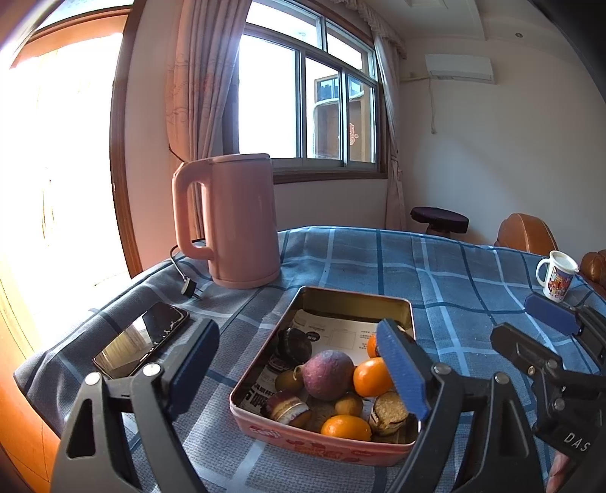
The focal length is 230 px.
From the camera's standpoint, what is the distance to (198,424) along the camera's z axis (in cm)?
15.8

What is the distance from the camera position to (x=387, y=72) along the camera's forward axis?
62.63 inches

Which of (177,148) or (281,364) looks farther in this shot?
(177,148)

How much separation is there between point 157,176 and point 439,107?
2663mm

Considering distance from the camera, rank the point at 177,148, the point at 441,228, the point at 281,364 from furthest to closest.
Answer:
the point at 441,228 → the point at 177,148 → the point at 281,364

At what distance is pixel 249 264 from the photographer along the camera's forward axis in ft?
1.279

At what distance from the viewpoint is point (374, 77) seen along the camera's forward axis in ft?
5.815

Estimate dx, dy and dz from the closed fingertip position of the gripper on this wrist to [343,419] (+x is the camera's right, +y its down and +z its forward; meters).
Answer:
(0.036, 0.086, 0.012)

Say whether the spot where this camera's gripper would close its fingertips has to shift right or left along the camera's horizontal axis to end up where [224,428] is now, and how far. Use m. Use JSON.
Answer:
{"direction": "left", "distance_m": 0.063}

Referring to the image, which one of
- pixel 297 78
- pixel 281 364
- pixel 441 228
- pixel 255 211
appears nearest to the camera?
pixel 281 364

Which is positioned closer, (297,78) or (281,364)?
(281,364)

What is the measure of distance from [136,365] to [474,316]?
0.487 metres

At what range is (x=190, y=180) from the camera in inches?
12.34

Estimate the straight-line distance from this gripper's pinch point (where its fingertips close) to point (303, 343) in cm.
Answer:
11.6

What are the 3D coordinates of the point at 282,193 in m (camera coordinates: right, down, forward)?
(-0.080, -0.389, 1.338)

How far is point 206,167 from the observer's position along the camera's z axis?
32.0 cm

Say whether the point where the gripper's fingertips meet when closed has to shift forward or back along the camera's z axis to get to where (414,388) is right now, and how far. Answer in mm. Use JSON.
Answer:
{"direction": "back", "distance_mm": 64}

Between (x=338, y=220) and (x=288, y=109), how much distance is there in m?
0.936

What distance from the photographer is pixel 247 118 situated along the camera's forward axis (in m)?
1.116

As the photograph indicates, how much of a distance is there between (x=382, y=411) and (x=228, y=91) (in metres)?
1.273

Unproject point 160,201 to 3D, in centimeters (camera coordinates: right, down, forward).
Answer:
(-59.5, -25.6, 87.1)

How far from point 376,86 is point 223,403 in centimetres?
265.8

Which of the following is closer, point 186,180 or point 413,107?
point 186,180

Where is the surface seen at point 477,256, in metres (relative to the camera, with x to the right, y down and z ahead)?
(0.412, -0.006, 0.407)

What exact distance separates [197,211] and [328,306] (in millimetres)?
805

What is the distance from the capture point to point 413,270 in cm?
40.5

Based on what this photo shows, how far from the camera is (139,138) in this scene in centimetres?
70.1
